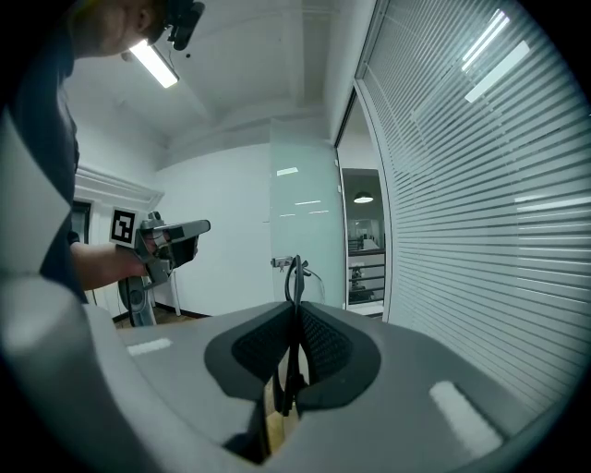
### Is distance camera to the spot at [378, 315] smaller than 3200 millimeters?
yep

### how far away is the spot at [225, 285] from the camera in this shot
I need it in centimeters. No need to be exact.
168 centimeters

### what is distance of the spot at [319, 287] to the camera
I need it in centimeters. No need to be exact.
136 centimeters

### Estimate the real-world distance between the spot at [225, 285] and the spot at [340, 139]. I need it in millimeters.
2342 millimeters

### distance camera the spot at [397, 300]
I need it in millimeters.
588 millimeters

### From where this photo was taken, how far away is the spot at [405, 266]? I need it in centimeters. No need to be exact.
55 centimeters

